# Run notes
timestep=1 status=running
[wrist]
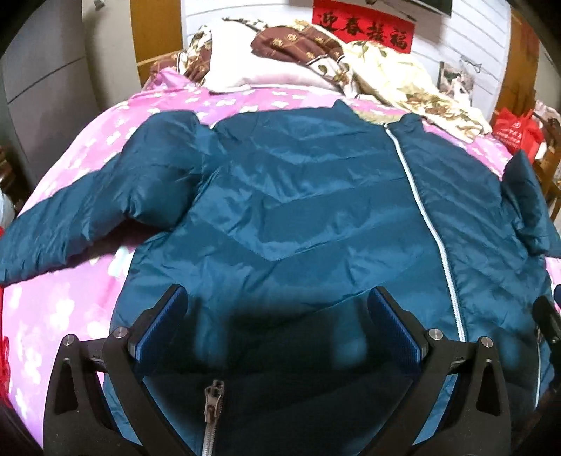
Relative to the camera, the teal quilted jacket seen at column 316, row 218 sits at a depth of 0.182 m.
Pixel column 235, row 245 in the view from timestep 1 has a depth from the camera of 0.161 m.
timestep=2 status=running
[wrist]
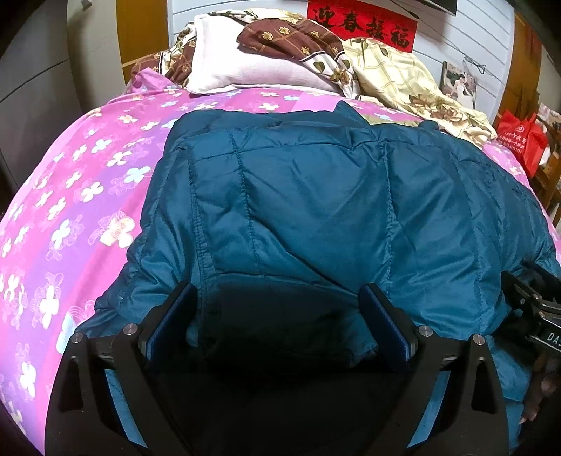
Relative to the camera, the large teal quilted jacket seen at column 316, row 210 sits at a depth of 0.110 m.
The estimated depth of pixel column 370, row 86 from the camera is 0.456 m.
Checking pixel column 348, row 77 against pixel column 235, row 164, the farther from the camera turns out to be pixel column 348, row 77.
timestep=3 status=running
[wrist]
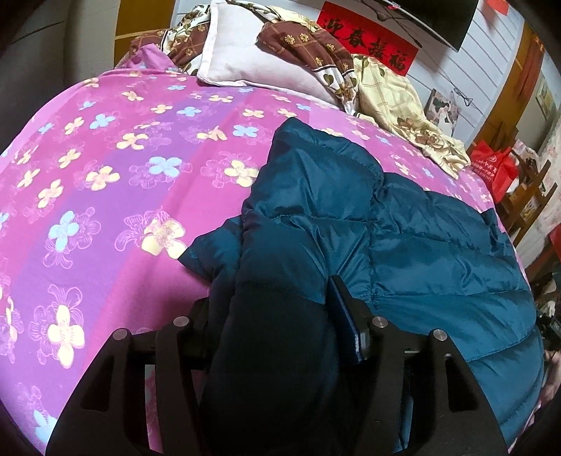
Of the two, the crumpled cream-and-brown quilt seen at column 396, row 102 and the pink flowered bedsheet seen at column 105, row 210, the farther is the crumpled cream-and-brown quilt.
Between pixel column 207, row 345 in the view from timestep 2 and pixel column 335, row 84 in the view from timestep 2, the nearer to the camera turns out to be pixel column 207, row 345 in the view from timestep 2.
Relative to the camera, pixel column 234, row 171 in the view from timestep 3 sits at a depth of 0.215 m.
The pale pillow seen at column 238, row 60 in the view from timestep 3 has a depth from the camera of 0.388 m.
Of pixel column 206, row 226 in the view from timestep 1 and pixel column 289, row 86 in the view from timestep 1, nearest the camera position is pixel column 206, row 226 in the view from timestep 1.
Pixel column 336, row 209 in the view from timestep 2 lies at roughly 0.110 m from the camera.
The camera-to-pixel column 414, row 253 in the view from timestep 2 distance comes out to 0.107 m.
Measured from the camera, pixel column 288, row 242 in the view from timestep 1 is 0.165 m away.
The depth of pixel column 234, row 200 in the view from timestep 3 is 0.190 m.
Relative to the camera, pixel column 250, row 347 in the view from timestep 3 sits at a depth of 0.064 m.
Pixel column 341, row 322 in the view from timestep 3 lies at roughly 0.079 m from the camera.
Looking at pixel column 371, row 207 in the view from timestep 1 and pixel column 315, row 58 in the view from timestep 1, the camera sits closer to pixel column 371, row 207 in the view from timestep 1.
